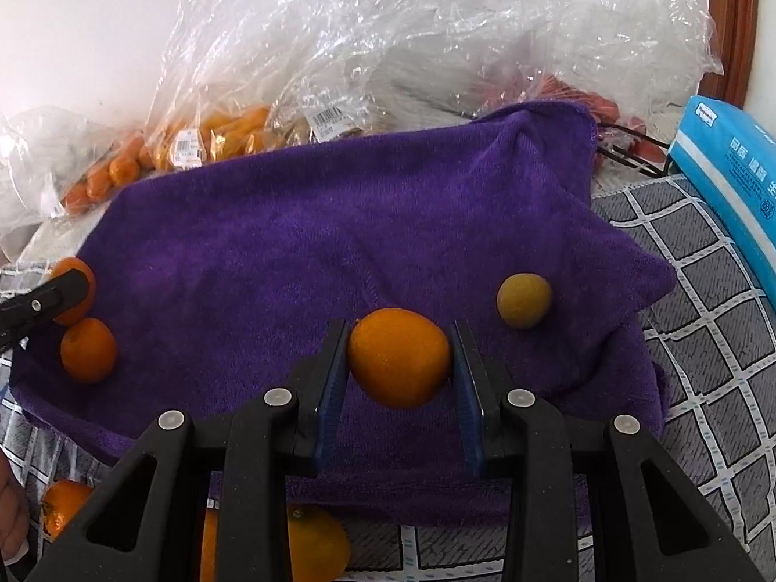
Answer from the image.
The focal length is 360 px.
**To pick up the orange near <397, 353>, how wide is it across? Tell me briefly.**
That'd be about 0.031 m.

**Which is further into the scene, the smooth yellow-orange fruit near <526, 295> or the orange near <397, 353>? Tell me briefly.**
The smooth yellow-orange fruit is more distant.

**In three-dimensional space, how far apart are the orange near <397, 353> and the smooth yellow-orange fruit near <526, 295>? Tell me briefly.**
That's roughly 0.070 m.

